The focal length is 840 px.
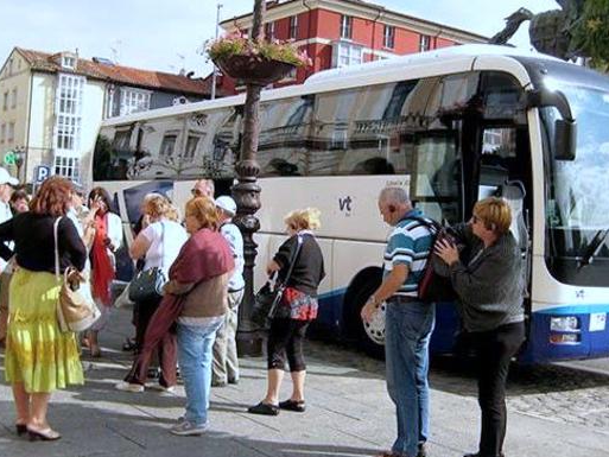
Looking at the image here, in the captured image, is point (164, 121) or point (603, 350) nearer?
point (603, 350)

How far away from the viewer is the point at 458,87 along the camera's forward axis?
30.9 ft

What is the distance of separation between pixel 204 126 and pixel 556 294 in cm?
755

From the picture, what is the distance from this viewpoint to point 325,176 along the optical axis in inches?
441

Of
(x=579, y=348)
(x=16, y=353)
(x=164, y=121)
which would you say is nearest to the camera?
(x=16, y=353)

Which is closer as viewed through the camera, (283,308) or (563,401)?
(283,308)

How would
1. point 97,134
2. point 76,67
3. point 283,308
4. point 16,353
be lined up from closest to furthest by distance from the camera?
point 16,353
point 283,308
point 97,134
point 76,67

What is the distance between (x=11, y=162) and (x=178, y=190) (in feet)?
83.1

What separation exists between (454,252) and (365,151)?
214 inches

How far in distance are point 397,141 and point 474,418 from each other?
403 cm

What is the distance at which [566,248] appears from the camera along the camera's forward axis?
8396 mm

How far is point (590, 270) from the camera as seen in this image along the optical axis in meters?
8.43

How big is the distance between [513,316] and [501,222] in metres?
0.60

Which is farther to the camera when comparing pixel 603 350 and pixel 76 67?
pixel 76 67

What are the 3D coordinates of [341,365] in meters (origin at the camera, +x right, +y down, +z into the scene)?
(0.43, 1.59, 9.87)

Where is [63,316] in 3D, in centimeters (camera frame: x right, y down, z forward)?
(-157, 57, 550)

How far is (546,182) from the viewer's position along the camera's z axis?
27.7ft

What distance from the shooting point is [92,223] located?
27.2ft

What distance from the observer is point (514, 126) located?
8.75 metres

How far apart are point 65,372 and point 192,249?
117 cm

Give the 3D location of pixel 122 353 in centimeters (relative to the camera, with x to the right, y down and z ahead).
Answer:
(-198, 136, 920)

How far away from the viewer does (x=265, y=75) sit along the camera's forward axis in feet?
30.0

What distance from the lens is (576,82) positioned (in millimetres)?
9054
